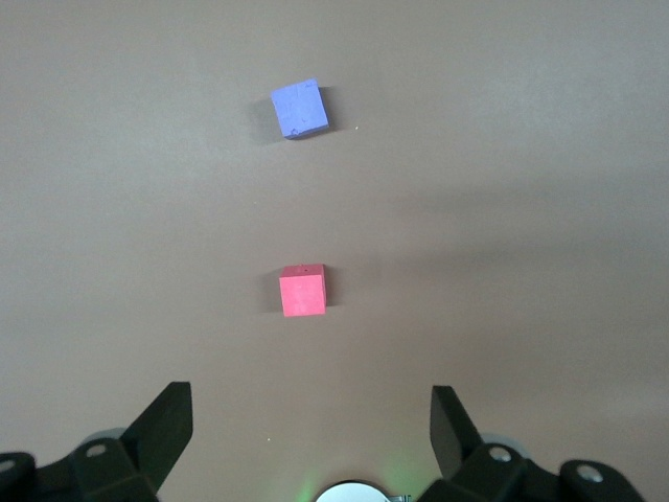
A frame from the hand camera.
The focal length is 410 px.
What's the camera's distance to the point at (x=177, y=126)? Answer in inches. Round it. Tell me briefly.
The camera sees the point at (x=177, y=126) at a depth of 23 in.
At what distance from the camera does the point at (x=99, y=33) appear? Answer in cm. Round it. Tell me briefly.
The camera sees the point at (x=99, y=33) at a depth of 55 cm.
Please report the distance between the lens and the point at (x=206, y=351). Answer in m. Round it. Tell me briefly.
The camera is separated from the point at (x=206, y=351) by 0.66 m.
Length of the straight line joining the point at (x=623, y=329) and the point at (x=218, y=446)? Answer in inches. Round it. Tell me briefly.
The point at (x=623, y=329) and the point at (x=218, y=446) sit about 28 in from each other.
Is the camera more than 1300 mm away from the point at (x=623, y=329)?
No.
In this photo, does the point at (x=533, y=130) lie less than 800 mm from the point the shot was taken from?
Yes.
